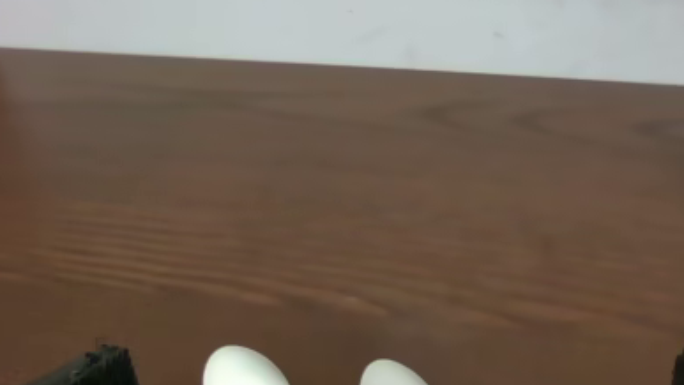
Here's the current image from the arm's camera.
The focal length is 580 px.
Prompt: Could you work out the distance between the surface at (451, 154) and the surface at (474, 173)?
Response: 0.031 m

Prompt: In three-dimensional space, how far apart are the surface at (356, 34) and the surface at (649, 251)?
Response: 0.359 m

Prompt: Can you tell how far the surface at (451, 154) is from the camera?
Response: 0.462 m

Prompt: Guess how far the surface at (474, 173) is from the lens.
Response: 0.439 m

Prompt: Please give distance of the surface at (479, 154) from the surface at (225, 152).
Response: 0.208 m

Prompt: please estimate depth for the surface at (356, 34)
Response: 0.589 m

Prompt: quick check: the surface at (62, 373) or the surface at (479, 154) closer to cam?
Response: The surface at (62, 373)

